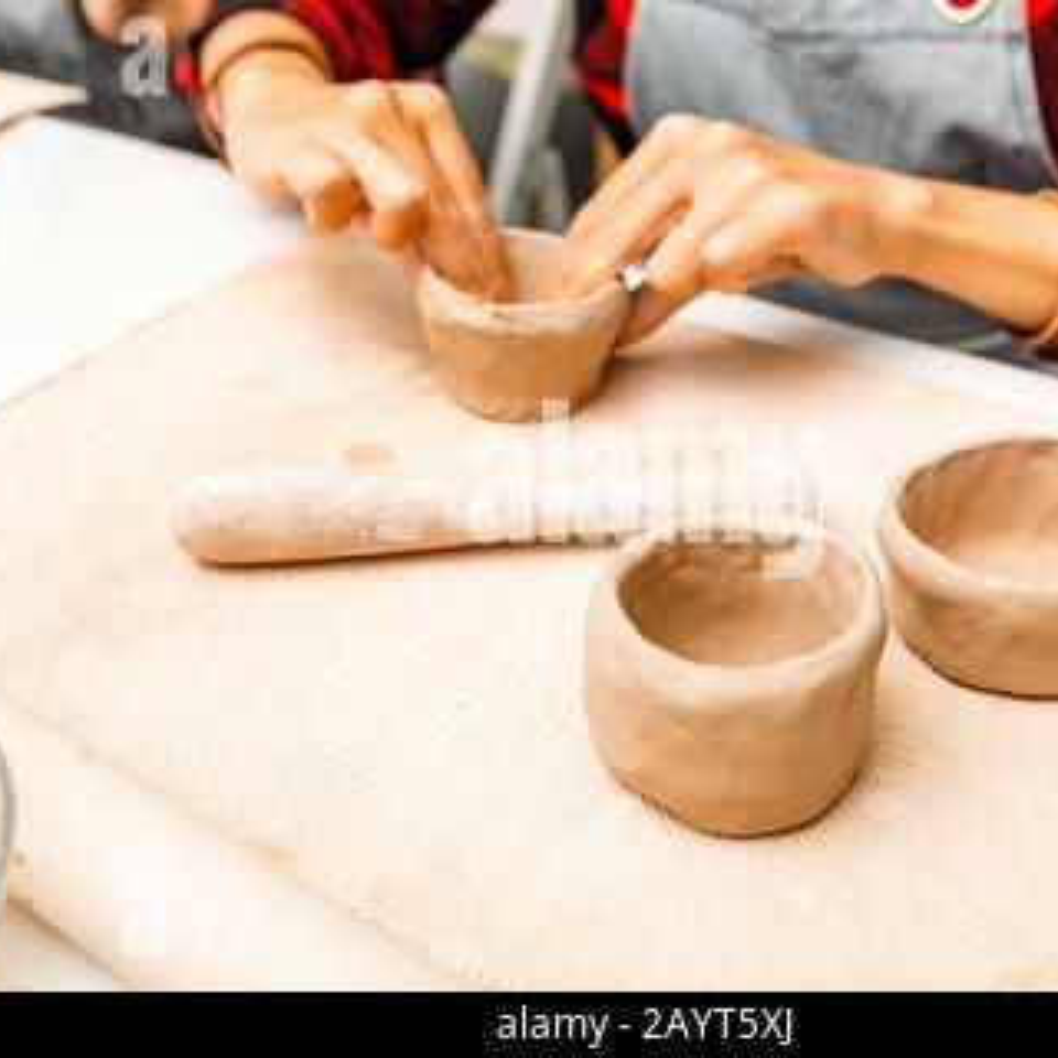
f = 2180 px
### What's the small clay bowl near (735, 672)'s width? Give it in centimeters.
8.1 cm.

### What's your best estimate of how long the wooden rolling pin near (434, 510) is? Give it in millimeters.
188 mm.

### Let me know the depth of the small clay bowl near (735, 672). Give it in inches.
21.7 in.

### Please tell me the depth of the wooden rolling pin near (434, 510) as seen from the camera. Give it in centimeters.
65.6 cm.

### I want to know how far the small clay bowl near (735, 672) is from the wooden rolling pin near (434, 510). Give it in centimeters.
14.1 cm.

